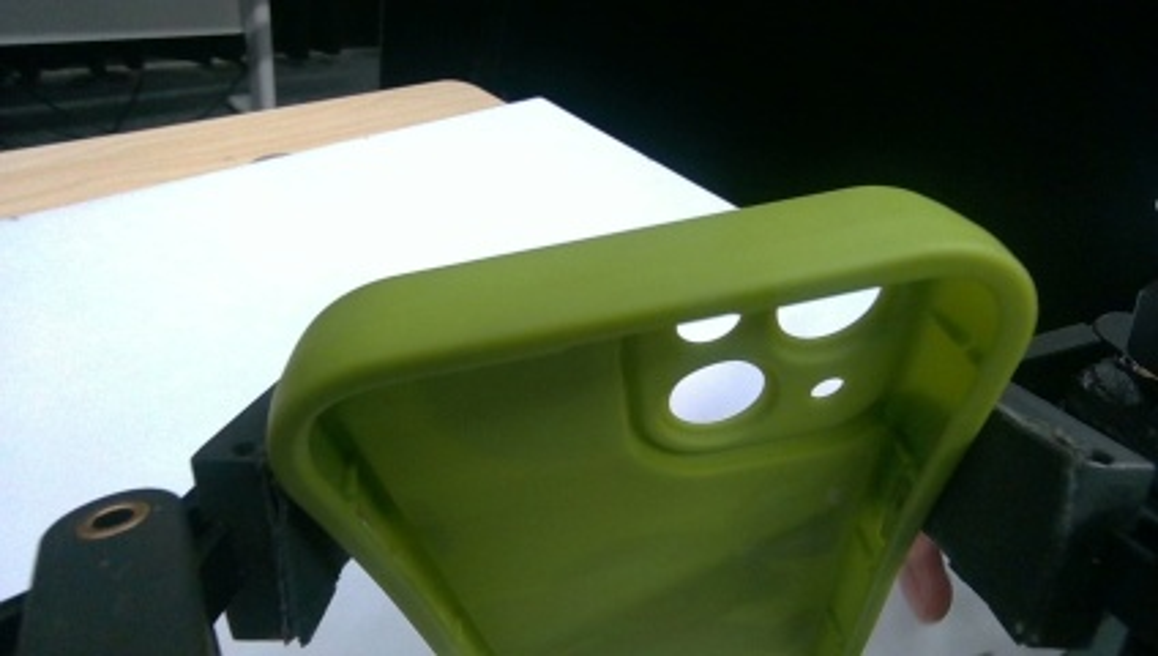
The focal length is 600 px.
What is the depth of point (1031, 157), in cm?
67.8
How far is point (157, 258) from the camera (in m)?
0.282
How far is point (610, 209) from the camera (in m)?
0.428
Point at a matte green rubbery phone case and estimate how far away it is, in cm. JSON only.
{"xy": [656, 452], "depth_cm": 8.2}
